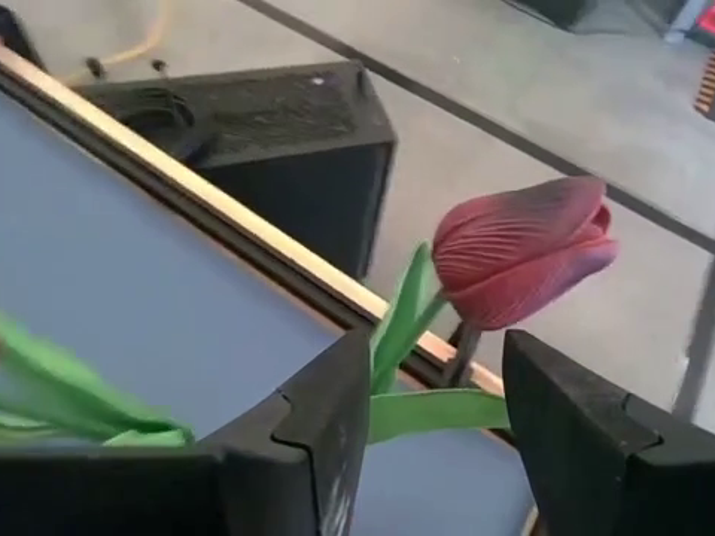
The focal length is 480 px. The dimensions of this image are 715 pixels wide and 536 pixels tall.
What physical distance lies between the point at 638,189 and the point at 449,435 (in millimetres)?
1793

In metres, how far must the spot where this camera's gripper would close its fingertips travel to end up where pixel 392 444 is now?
0.292

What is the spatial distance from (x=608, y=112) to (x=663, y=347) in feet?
3.610

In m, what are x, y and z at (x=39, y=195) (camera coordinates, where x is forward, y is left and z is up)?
(0.463, 0.292, 0.066)

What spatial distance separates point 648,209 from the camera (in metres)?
1.743

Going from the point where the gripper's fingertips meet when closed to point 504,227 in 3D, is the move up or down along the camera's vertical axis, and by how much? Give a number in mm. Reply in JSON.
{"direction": "up", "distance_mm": 30}

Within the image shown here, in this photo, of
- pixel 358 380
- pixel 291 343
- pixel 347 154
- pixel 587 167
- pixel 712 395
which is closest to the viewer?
pixel 358 380

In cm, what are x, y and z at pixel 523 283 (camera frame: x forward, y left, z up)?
(11.8, -4.2, -0.4)

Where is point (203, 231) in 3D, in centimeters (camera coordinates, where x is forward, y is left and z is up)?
(46.0, 14.2, 3.4)

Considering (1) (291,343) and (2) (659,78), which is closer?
(1) (291,343)

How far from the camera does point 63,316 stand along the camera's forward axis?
405mm

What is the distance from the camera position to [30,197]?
461 millimetres

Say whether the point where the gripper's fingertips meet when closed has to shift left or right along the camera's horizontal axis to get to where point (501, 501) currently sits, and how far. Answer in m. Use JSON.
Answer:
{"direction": "right", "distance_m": 0.092}

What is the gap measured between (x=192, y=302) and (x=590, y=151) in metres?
1.882

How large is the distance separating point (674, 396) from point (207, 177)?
4.615 feet

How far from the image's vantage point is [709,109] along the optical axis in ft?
6.906

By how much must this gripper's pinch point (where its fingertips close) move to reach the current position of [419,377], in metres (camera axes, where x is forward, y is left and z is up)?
(0.291, -0.034, -0.072)

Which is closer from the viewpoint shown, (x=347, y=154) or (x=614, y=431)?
(x=614, y=431)

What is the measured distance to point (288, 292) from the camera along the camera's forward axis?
1.427 feet

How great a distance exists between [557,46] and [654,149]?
2.289 ft

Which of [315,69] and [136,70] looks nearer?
[315,69]

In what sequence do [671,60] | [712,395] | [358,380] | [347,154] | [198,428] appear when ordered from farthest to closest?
1. [671,60]
2. [712,395]
3. [347,154]
4. [198,428]
5. [358,380]

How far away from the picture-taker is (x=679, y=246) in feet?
5.457

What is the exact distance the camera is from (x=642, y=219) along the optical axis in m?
1.714

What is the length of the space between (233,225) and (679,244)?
177.2 centimetres

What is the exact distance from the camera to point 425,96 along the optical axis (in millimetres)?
1944

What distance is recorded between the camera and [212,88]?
94.5cm
